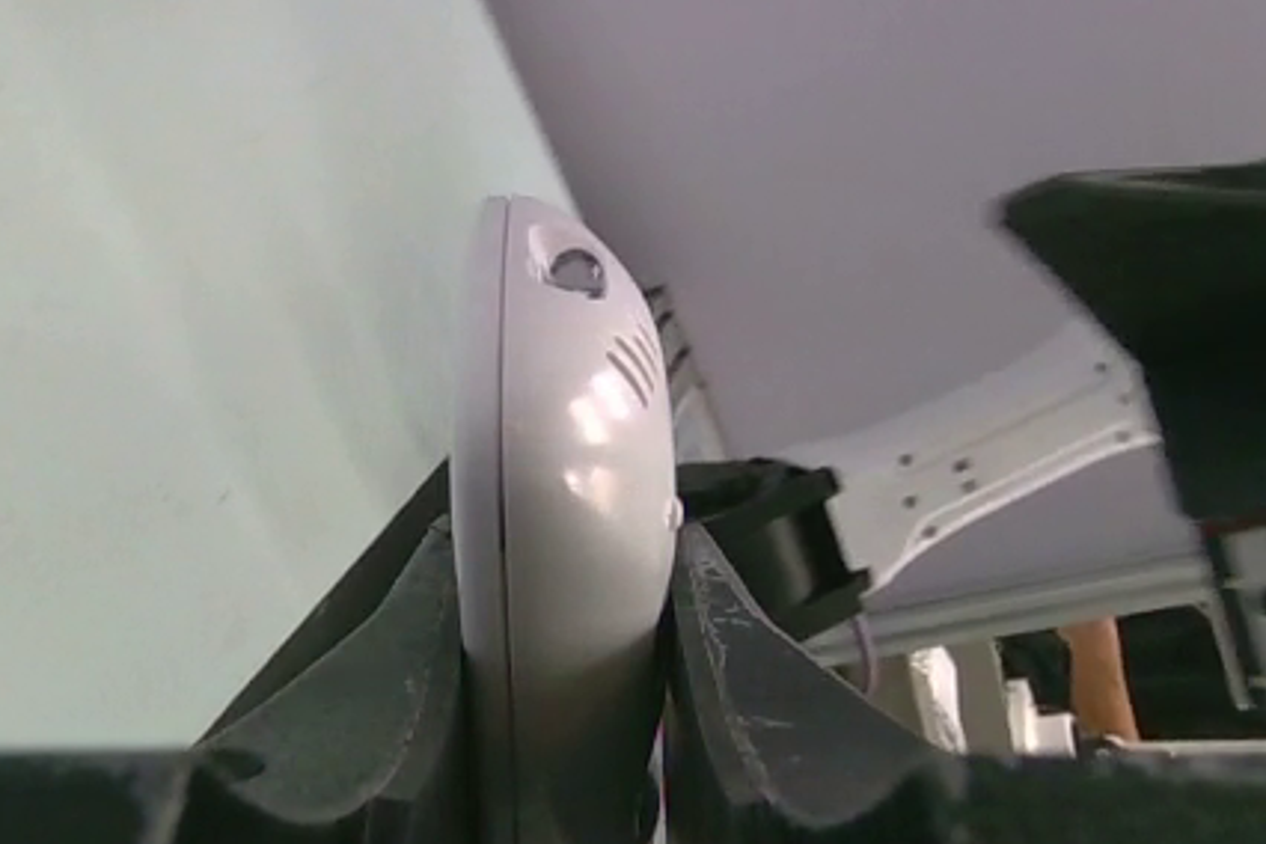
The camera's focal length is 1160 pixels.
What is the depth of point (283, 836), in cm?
4.3
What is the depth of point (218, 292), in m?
0.433
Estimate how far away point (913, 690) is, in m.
0.962
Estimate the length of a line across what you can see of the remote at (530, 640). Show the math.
Real size ~ 1.8 cm
Edges: (462, 640), (658, 640)
Size in the image = 658 - 462 = 196 px
